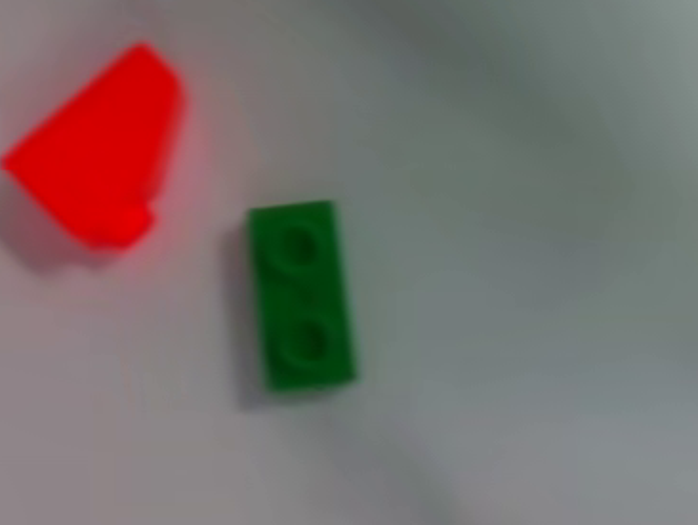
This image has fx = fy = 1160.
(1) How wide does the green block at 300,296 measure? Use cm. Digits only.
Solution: 1.6
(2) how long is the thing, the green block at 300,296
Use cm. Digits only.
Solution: 3.3
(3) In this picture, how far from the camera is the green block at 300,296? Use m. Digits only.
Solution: 0.201
